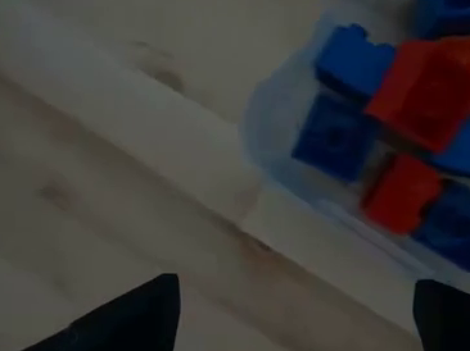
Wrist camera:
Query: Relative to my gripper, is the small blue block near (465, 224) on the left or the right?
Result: right
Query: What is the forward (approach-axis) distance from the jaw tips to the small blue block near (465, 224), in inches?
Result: 3.1
